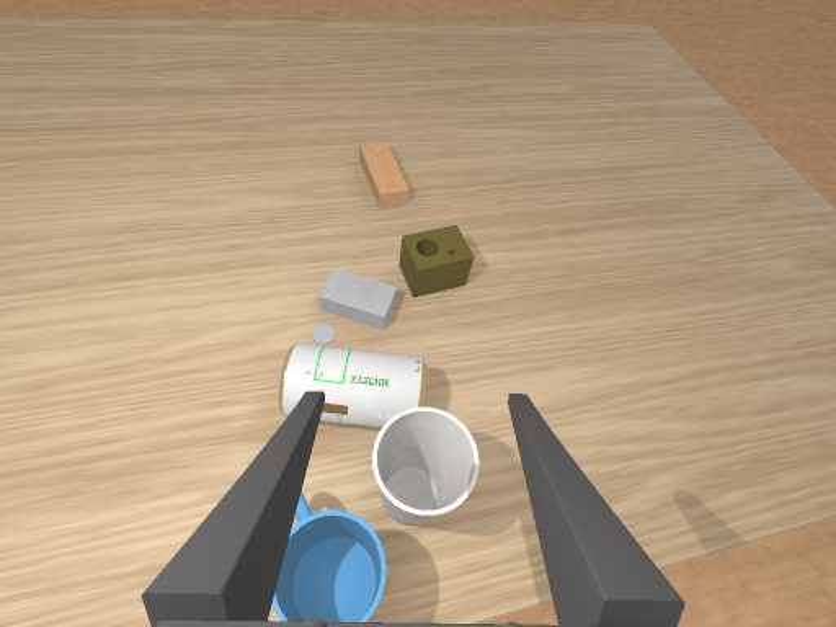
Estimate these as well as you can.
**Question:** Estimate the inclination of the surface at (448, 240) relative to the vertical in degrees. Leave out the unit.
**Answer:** 89

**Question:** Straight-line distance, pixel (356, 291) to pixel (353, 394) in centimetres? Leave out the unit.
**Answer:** 13.4

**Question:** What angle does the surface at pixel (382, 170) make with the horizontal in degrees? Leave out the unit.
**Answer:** 1

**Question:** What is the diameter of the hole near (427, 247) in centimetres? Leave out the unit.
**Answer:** 2.5

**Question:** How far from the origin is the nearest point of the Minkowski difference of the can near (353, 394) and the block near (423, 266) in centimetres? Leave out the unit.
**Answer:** 9.8

